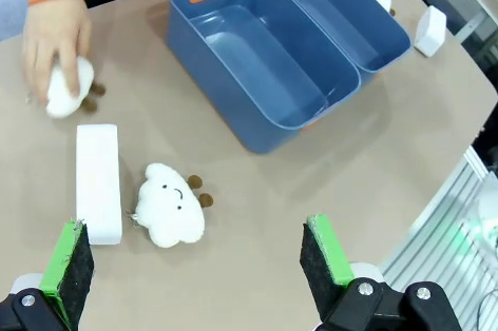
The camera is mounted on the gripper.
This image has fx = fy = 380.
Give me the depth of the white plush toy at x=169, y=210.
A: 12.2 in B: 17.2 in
B
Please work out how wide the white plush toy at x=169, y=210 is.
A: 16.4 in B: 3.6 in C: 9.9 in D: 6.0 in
B
